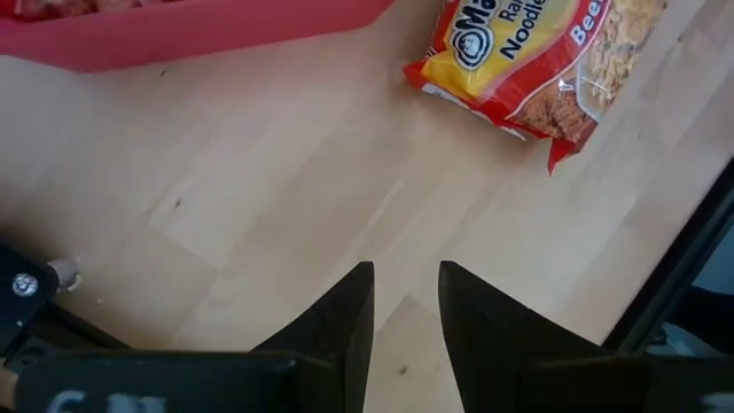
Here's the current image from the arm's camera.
Comparing the spot at pixel [525, 168] and the spot at pixel [162, 109], the smaller distance from the camera belongs to the spot at pixel [162, 109].
The camera sees the spot at pixel [43, 200] at a depth of 177 mm.
As for the spot at pixel [638, 130] and the spot at pixel [354, 235], the farther away is the spot at pixel [638, 130].
Seen from the camera, the spot at pixel [541, 299] lies at a depth of 242 mm.
The direct distance between the spot at pixel [43, 200] and the spot at pixel [638, 130] works out to 349 mm.
The camera is separated from the spot at pixel [224, 258] by 198 mm.
